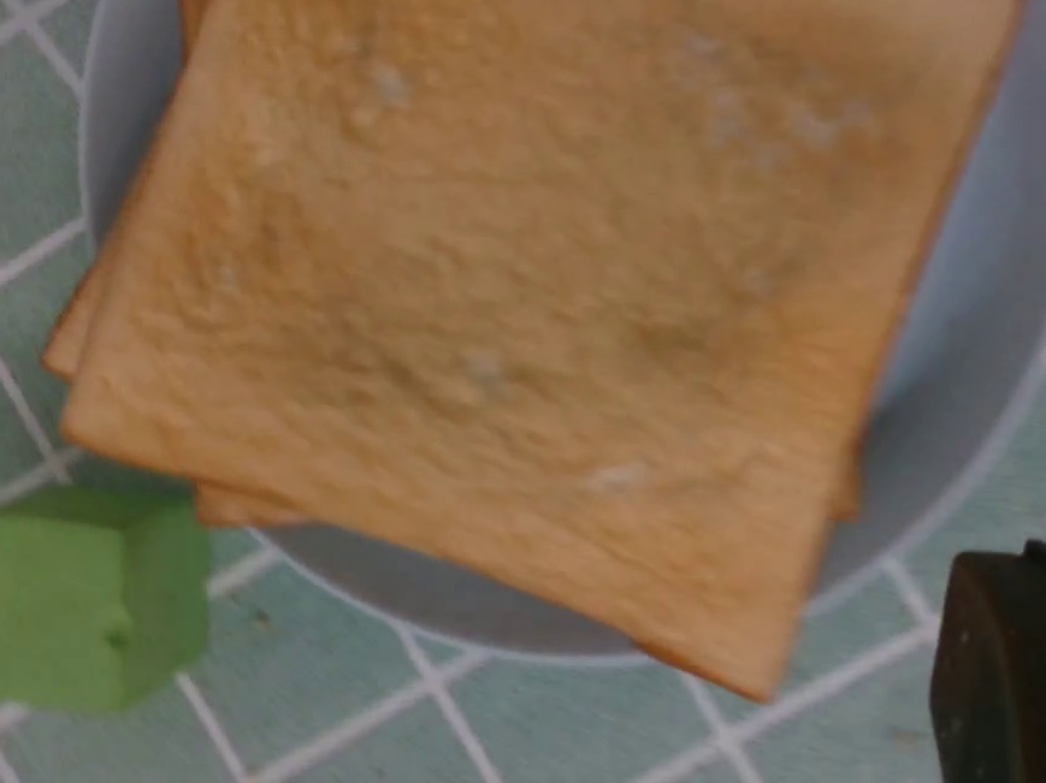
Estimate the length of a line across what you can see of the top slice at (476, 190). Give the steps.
True span: about 12.4 cm
Edge pixels: (181, 83), (889, 340)
Apparent span = sqrt((889 - 181)^2 + (340 - 83)^2) = 753 px
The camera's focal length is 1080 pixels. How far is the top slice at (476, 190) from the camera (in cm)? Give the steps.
Depth = focal length * true span / apparent span = 1080 * 12.4 / 753 = 17.8 cm
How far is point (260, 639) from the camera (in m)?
0.240
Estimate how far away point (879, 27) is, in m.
0.170
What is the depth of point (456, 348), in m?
0.176
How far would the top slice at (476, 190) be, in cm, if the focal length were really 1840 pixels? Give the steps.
Depth = focal length * true span / apparent span = 1840 * 12.4 / 753 = 30.3 cm
